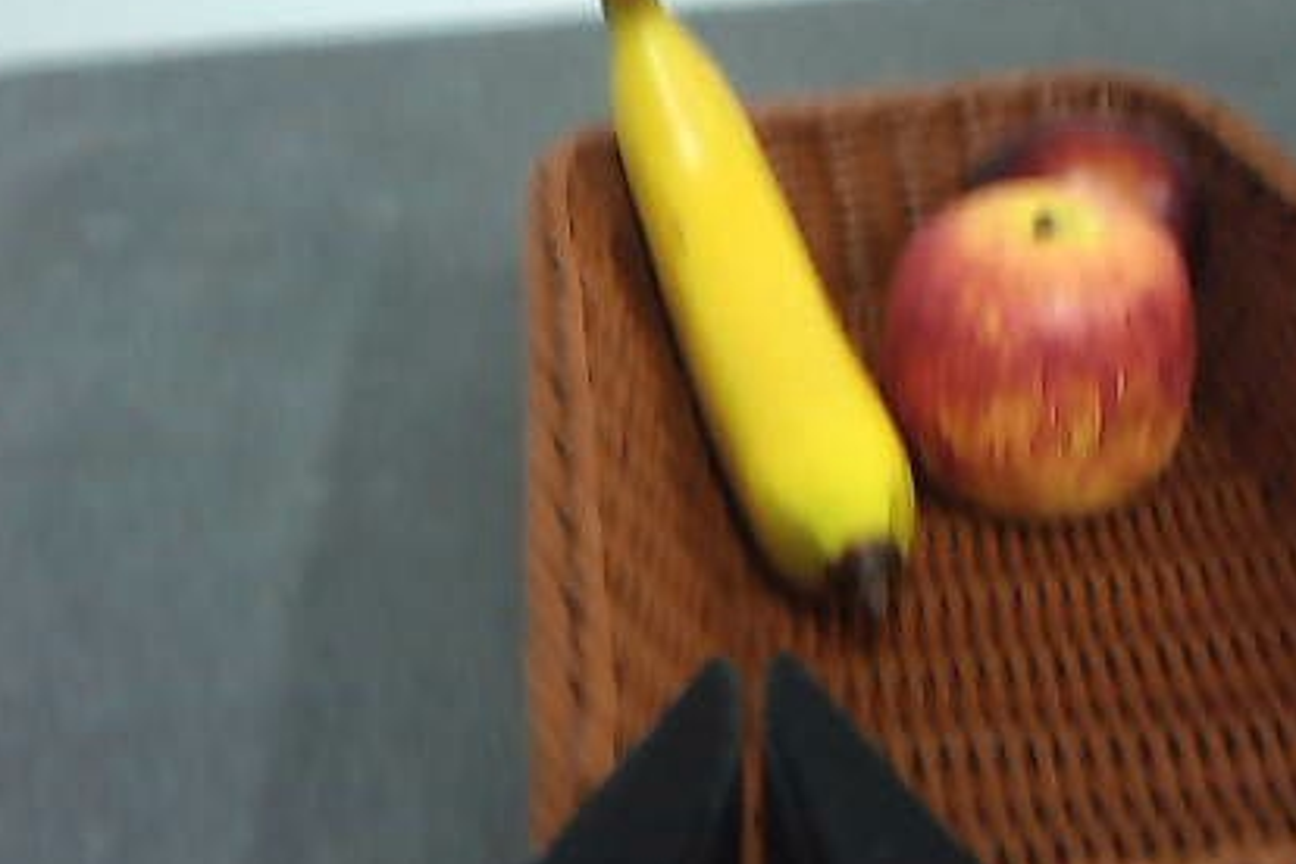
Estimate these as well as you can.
(1) how far and which way, in camera directions (left/right, up/down, forward/back), is the yellow banana at pixel column 809, row 442 from the red apple at pixel column 1037, row 327?
A) left 4.8 centimetres, down 2.4 centimetres, back 0.6 centimetres B) left 4.8 centimetres, up 2.4 centimetres, back 0.6 centimetres C) right 4.8 centimetres, up 2.4 centimetres, back 0.6 centimetres D) right 4.8 centimetres, down 2.4 centimetres, back 0.6 centimetres
Solution: A
(2) Does the red apple come in wider than 10 centimetres?
A) No B) Yes
Solution: A
(3) With fingers that open to 5 centimetres, is the yellow banana narrow enough for the gripper to close around it?
A) Yes B) No
Solution: A
